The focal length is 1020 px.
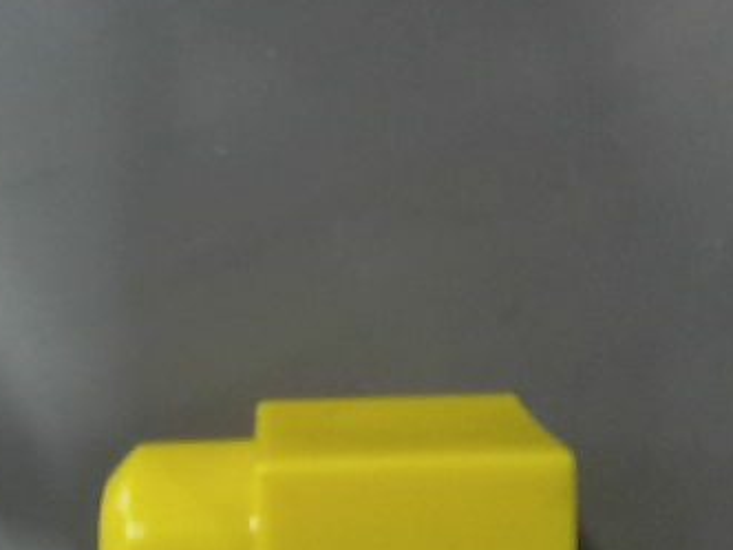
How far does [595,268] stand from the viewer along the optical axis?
0.160m

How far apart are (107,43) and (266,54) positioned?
0.024 meters

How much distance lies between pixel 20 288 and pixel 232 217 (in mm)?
34

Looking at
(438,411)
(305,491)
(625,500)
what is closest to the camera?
(305,491)

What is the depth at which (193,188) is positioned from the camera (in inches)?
5.98

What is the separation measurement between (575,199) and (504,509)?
55mm

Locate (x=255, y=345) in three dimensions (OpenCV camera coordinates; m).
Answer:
(-0.017, 0.011, 0.156)

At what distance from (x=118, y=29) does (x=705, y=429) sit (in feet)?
0.355

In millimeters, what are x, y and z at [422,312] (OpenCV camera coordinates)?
(8, 6, 158)

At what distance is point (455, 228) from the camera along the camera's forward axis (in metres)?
0.157

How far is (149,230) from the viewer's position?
0.498ft

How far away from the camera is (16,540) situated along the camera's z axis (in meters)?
0.155

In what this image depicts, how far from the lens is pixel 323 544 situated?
12.2 cm

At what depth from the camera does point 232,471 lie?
0.132m

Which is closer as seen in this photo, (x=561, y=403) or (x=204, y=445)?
(x=204, y=445)

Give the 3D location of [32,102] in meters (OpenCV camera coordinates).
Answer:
(-0.050, -0.026, 0.148)

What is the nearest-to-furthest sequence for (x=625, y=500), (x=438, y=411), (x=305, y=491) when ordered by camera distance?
(x=305, y=491)
(x=438, y=411)
(x=625, y=500)

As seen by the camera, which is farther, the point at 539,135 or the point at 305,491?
the point at 539,135

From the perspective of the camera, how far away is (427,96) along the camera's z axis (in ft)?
0.506

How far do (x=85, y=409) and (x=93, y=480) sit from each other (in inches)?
0.44

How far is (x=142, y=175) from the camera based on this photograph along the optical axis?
0.495 ft

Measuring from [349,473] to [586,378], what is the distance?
5.4cm

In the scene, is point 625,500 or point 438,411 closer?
point 438,411
